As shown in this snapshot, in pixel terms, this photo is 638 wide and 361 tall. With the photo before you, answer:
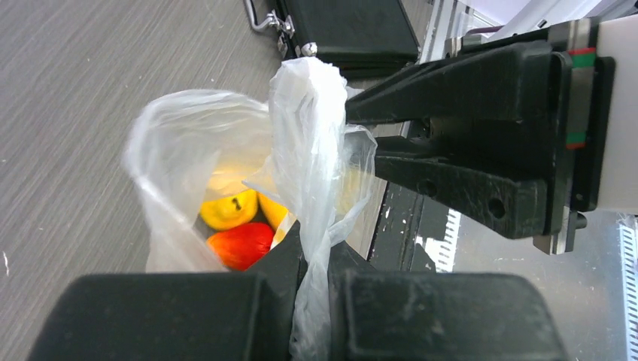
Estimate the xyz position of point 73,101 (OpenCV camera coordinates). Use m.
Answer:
(-0.301, -0.098, 0.394)

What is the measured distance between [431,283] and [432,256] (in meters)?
0.474

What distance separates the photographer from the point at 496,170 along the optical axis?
0.398 ft

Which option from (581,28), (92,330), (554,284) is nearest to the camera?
(92,330)

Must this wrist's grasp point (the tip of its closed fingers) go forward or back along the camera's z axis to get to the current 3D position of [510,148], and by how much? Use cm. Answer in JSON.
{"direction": "back", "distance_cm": 2.6}

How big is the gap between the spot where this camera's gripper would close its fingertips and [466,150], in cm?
8.0

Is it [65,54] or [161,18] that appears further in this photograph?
[161,18]

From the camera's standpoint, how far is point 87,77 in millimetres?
408

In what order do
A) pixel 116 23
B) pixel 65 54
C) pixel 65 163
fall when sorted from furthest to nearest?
pixel 116 23
pixel 65 54
pixel 65 163

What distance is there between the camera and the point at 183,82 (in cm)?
44.4

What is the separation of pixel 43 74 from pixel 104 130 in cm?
10.2

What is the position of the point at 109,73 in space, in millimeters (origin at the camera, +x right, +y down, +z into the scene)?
(-272, -140, 417)

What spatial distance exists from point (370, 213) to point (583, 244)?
1.346 feet

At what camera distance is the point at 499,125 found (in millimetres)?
128

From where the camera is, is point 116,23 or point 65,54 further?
point 116,23

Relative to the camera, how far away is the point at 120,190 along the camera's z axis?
0.379 meters

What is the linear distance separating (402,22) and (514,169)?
46.7cm

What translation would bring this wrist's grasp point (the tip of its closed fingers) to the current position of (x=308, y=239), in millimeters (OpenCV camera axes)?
(0, 0, -46)

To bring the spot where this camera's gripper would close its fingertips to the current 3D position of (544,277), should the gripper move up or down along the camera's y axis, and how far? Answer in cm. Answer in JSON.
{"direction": "down", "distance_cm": 13.7}

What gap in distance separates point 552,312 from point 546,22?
0.424m

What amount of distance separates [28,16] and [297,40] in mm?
341

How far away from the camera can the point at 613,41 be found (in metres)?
0.096

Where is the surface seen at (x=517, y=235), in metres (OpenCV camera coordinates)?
(0.068, 0.019, 0.111)

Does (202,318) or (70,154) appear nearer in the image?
(202,318)

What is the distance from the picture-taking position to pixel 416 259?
1.512ft

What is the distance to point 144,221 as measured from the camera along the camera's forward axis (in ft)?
1.237

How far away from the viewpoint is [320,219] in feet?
0.347
